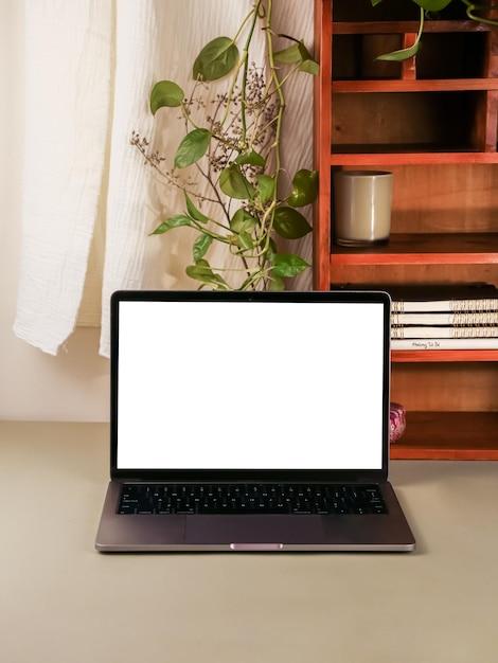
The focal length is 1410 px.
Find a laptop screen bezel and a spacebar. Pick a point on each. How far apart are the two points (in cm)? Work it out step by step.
Laptop screen bezel: at (246, 473), depth ~ 153.1 cm
Spacebar: at (244, 511), depth ~ 146.5 cm
Difference in the image plane ~ 3.2 cm
Depth difference = 153.1 - 146.5 = 6.6 cm
Straight-line distance = sqrt(difference in the image plane**2 + depth difference**2) = sqrt(3.2**2 + 6.6**2) = 7.3 cm
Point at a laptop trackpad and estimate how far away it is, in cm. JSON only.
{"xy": [253, 530], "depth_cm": 142.2}
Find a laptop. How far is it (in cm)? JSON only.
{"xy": [251, 424], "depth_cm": 153.6}
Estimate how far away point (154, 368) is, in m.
1.539
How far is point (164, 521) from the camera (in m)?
1.440
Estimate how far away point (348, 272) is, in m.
1.748
